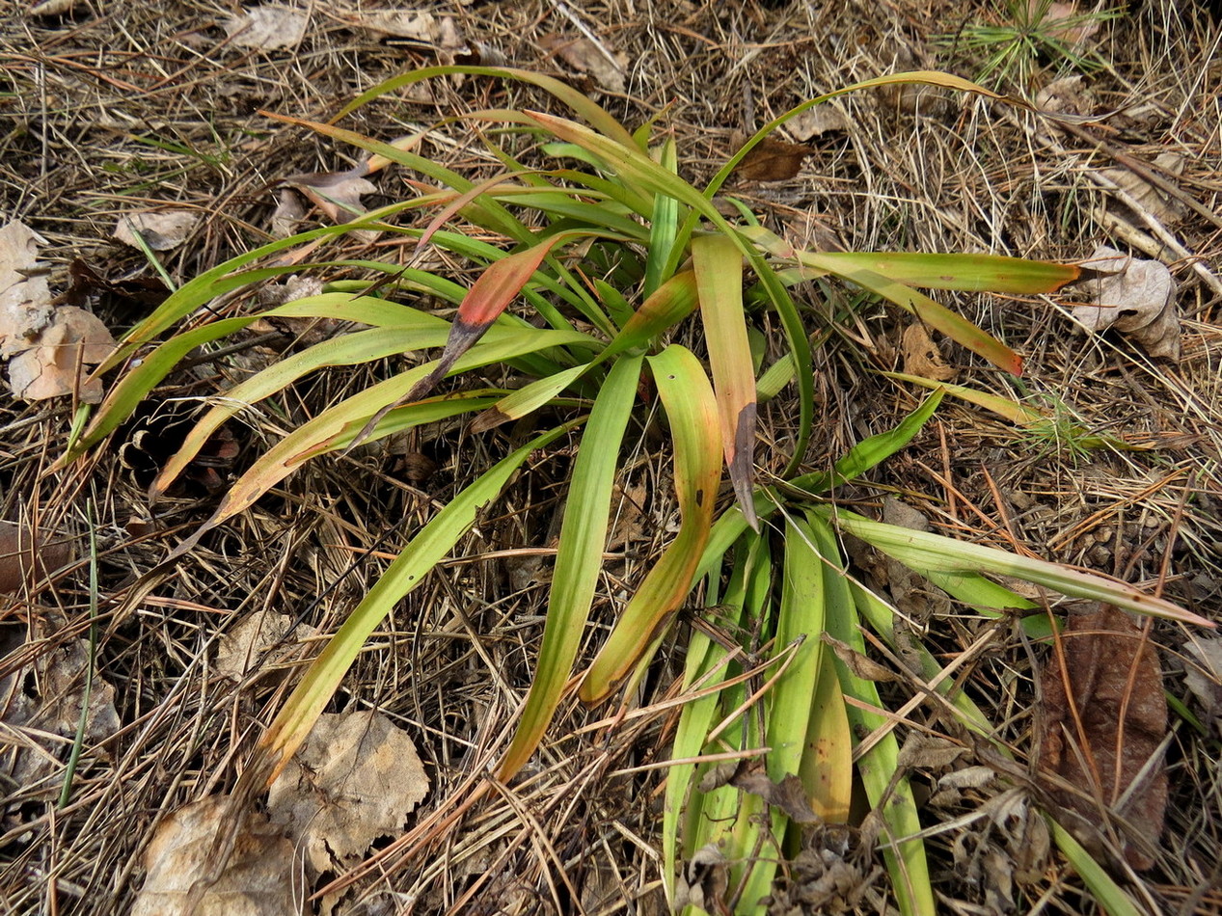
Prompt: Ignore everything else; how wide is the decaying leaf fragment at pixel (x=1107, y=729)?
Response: 3.7 centimetres

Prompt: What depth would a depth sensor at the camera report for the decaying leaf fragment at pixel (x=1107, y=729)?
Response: 26.0 centimetres

